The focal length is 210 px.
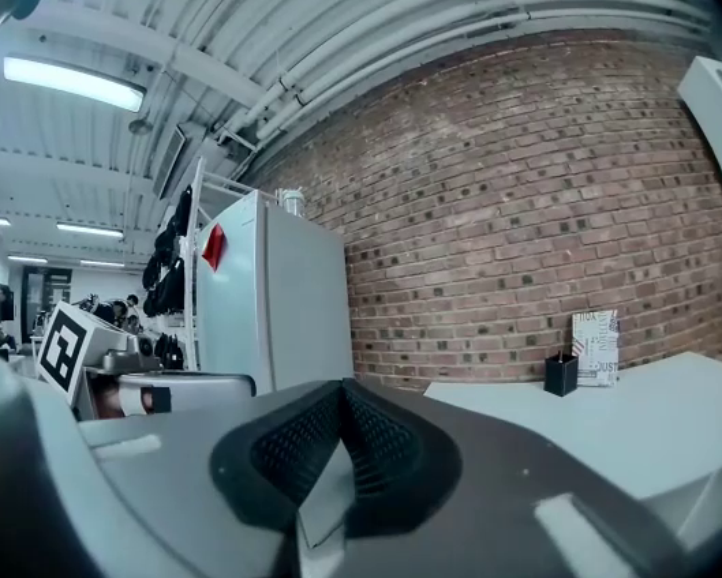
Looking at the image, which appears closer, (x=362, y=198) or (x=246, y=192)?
(x=362, y=198)

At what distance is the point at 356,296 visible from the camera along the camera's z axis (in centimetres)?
111.4

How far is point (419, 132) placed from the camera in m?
0.93

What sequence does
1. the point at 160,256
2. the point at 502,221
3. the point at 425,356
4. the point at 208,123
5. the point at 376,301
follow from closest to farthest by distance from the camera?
the point at 502,221 → the point at 425,356 → the point at 376,301 → the point at 160,256 → the point at 208,123

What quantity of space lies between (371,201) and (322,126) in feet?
2.82

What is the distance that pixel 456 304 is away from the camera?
0.85 meters

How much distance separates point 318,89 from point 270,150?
83.6 cm

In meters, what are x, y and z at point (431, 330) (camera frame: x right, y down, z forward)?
(0.318, 0.186, 0.904)

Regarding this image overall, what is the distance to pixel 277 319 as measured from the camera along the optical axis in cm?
63.2

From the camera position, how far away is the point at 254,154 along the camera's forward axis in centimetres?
151.2

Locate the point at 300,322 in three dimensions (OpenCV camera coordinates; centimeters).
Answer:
(-21.8, 12.3, 73.1)

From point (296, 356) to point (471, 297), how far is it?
2.379 ft

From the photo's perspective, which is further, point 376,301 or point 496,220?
point 376,301

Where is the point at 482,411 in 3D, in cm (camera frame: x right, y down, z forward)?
(40.1, 39.9, 58.1)

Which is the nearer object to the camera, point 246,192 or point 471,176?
point 471,176

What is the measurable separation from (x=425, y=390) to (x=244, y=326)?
2.670 ft

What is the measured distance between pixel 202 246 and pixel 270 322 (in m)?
0.54

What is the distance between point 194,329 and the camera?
2.677ft

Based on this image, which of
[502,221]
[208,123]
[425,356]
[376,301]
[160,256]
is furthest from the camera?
[208,123]

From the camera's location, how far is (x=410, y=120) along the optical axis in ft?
3.12

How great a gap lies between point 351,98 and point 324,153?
47.8 cm

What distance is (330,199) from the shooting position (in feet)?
4.03

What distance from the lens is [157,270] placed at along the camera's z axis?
61.52 inches
